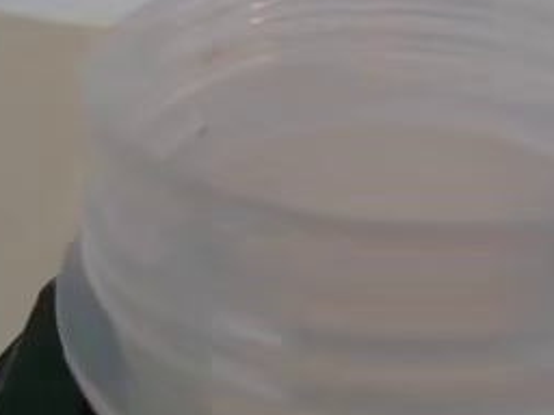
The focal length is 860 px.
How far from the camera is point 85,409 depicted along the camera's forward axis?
6.6 centimetres

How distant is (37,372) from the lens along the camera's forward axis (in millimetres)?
69

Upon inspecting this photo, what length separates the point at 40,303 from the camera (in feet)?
0.246

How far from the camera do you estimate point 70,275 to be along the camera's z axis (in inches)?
2.98

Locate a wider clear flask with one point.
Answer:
(418, 295)

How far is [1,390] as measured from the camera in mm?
69
